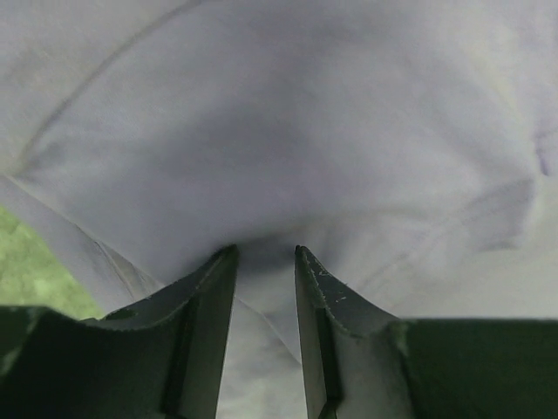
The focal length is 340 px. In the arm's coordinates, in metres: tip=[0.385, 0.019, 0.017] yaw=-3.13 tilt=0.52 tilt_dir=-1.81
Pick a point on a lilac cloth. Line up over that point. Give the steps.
Lilac cloth: pixel (305, 131)
Going straight down, the gripper lands at: (263, 247)
Error right in the picture: about 0.018 m
Error up in the picture: about 0.051 m
Picture right, in the arm's axes = (cos(yaw), sin(yaw)) = (cos(-3.13), sin(-3.13)) = (-1.000, -0.012)
Picture up, in the arm's axes = (-sin(yaw), cos(yaw)) = (0.012, -1.000)
Move = error right * picture right + error up * picture up = 0.018 * (-1.000, -0.012) + 0.051 * (0.012, -1.000) = (-0.017, -0.051) m
Target = tip + move = (0.385, 0.019) + (-0.017, -0.051) = (0.368, -0.032) m
Distance to move = sqrt((-0.017)^2 + (-0.051)^2) = 0.054 m
Lined up already (within 0.02 m)? 0.054 >= 0.02, so no
